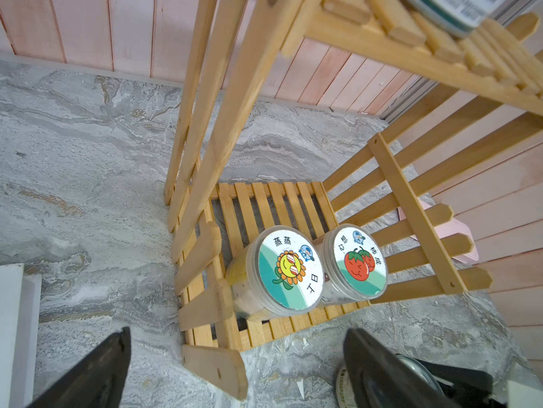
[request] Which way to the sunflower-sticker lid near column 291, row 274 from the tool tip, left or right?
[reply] right
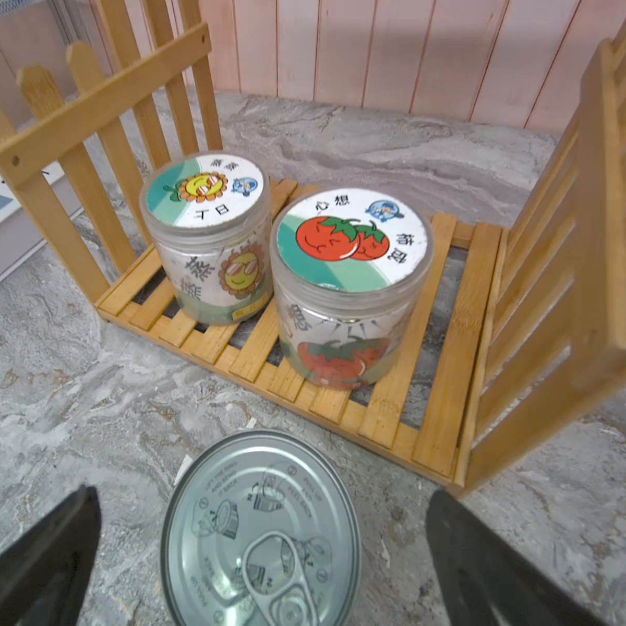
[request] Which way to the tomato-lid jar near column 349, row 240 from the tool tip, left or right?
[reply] right
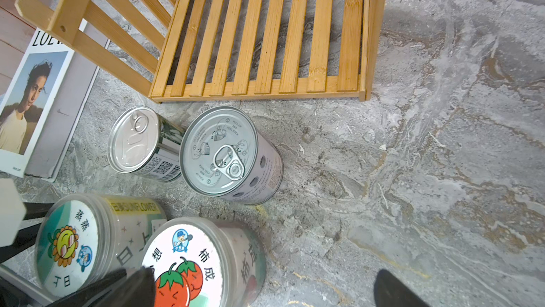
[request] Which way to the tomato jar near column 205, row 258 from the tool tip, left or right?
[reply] left
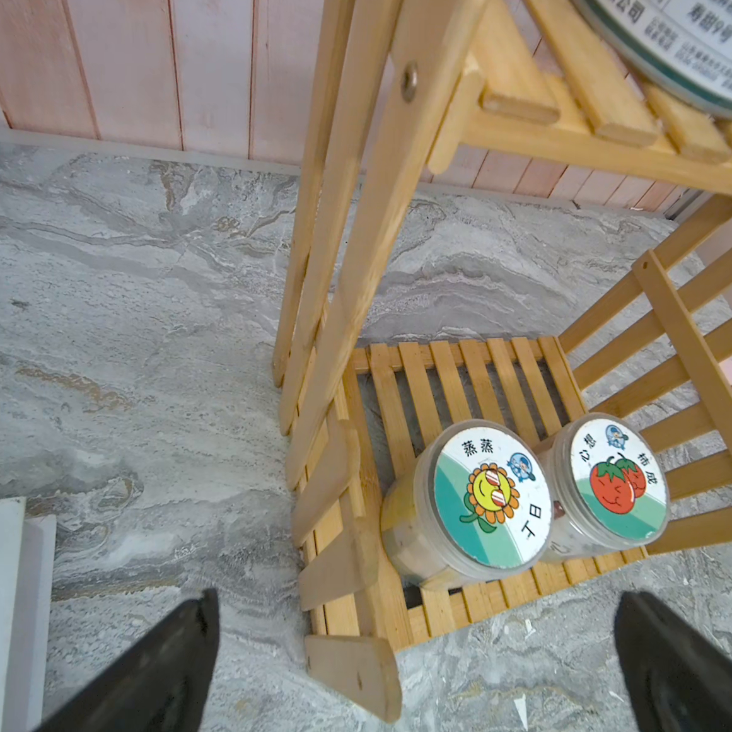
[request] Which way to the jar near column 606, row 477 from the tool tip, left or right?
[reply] right
